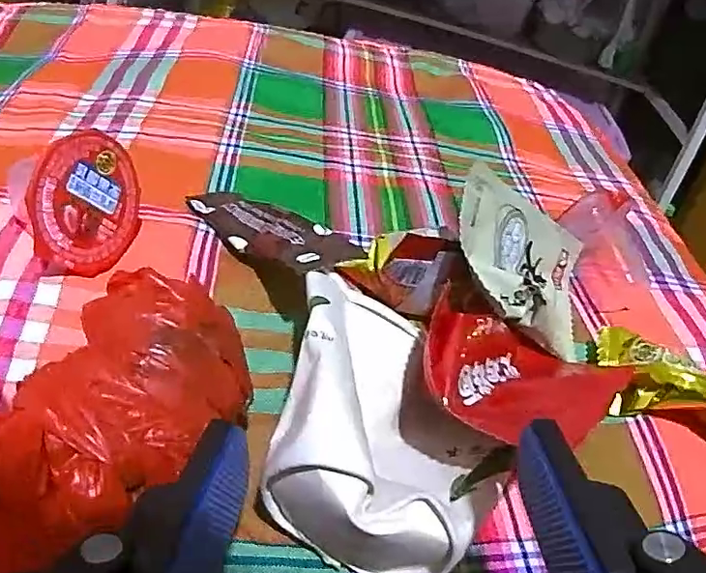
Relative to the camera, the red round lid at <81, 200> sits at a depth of 0.182 m.
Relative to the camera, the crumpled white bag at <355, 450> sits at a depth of 0.124 m.
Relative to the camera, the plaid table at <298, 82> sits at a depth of 0.355 m.
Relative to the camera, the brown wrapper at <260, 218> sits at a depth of 0.230 m.
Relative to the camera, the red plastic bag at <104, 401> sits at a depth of 0.116 m.
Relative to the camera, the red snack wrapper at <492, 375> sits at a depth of 0.177 m.
